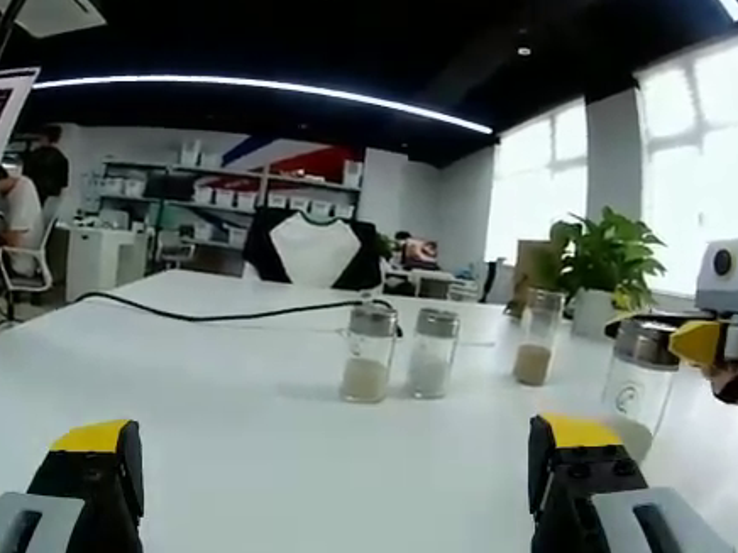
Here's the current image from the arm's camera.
Query: If you had to point to where the leafy potted plant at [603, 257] isn't, would you point right or left of centre?
a. right
b. left
Result: b
Query: If the camera pans steadily, which direction, right or left, makes the leafy potted plant drop out of view soonest?
a. right
b. left
Result: b
Query: From the camera's perspective, is 'to the right of the seasoning bottle at [542, 317]' a wrong description of where the small bottle at [373, 322] is?
a. no
b. yes
Result: b
Query: If the small bottle at [373, 322] and the seasoning bottle at [542, 317] are sorted by x with reverse=False, which ends up last, the seasoning bottle at [542, 317] or the small bottle at [373, 322]?
a. the small bottle
b. the seasoning bottle
Result: b
Query: If a second camera were placed far out along the first camera's view direction, facing back at it, which object would it see as closer, the leafy potted plant or the small bottle at [373, 322]?
a. the leafy potted plant
b. the small bottle
Result: a
